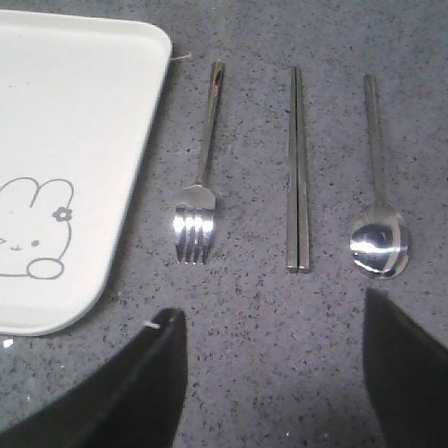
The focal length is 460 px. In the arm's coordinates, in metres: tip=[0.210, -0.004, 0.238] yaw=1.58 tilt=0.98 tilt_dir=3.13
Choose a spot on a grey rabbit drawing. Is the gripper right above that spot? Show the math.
Grey rabbit drawing: at (21, 240)
Going straight down, the gripper lands at: (273, 438)
Offset right in the image ≈ -0.149 m
Offset up in the image ≈ 0.107 m
Image right, in the arm's axes = (cos(yaw), sin(yaw)) = (cos(1.58), sin(1.58)) = (-0.009, 1.000)
Image up, in the arm's axes = (-sin(yaw), cos(yaw)) = (-1.000, -0.009)
Move = offset right * image right + offset up * image up = -0.149 * (-0.009, 1.000) + 0.107 * (-1.000, -0.009) = (-0.106, -0.150) m
New position = tip + move = (0.210, -0.004) + (-0.106, -0.150) = (0.104, -0.154) m
Distance to move = sqrt((-0.106)^2 + (-0.150)^2) = 0.184 m
Lined up (within 0.02 m)? 0.184 >= 0.02, so no
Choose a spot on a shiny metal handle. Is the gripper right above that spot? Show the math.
Shiny metal handle: at (217, 78)
Going straight down, the gripper lands at: (273, 438)
Offset right in the image ≈ -0.042 m
Offset up in the image ≈ 0.258 m
Image right, in the arm's axes = (cos(yaw), sin(yaw)) = (cos(1.58), sin(1.58)) = (-0.009, 1.000)
Image up, in the arm's axes = (-sin(yaw), cos(yaw)) = (-1.000, -0.009)
Move = offset right * image right + offset up * image up = -0.042 * (-0.009, 1.000) + 0.258 * (-1.000, -0.009) = (-0.258, -0.044) m
New position = tip + move = (0.210, -0.004) + (-0.258, -0.044) = (-0.048, -0.048) m
Distance to move = sqrt((-0.258)^2 + (-0.044)^2) = 0.262 m
Lined up (within 0.02 m)? 0.262 >= 0.02, so no
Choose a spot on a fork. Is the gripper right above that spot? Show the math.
Fork: at (193, 224)
Going straight down, the gripper lands at: (273, 438)
Offset right in the image ≈ -0.049 m
Offset up in the image ≈ 0.121 m
Image right, in the arm's axes = (cos(yaw), sin(yaw)) = (cos(1.58), sin(1.58)) = (-0.009, 1.000)
Image up, in the arm's axes = (-sin(yaw), cos(yaw)) = (-1.000, -0.009)
Move = offset right * image right + offset up * image up = -0.049 * (-0.009, 1.000) + 0.121 * (-1.000, -0.009) = (-0.121, -0.050) m
New position = tip + move = (0.210, -0.004) + (-0.121, -0.050) = (0.089, -0.054) m
Distance to move = sqrt((-0.121)^2 + (-0.050)^2) = 0.131 m
Lined up (within 0.02 m)? 0.131 >= 0.02, so no
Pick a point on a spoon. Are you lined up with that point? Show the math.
Spoon: at (378, 237)
Going straight down, the gripper lands at: (273, 438)
Offset right in the image ≈ 0.068 m
Offset up in the image ≈ 0.114 m
Image right, in the arm's axes = (cos(yaw), sin(yaw)) = (cos(1.58), sin(1.58)) = (-0.009, 1.000)
Image up, in the arm's axes = (-sin(yaw), cos(yaw)) = (-1.000, -0.009)
Move = offset right * image right + offset up * image up = 0.068 * (-0.009, 1.000) + 0.114 * (-1.000, -0.009) = (-0.115, 0.067) m
New position = tip + move = (0.210, -0.004) + (-0.115, 0.067) = (0.095, 0.063) m
Distance to move = sqrt((-0.115)^2 + 0.067^2) = 0.133 m
Lined up (within 0.02 m)? 0.133 >= 0.02, so no
